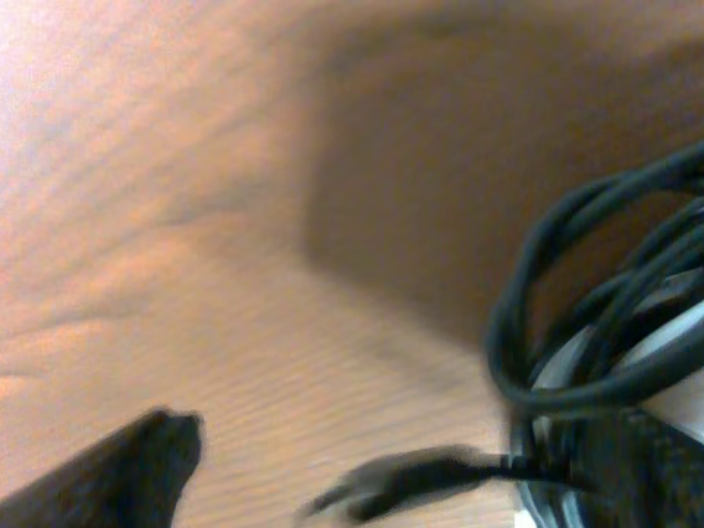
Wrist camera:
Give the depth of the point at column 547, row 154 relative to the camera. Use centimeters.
10.6
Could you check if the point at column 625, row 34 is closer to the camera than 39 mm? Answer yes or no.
No
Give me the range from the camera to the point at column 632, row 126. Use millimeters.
97
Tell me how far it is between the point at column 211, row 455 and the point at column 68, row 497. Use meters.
0.119
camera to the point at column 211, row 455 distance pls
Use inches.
6.9
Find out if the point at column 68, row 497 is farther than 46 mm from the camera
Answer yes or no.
Yes
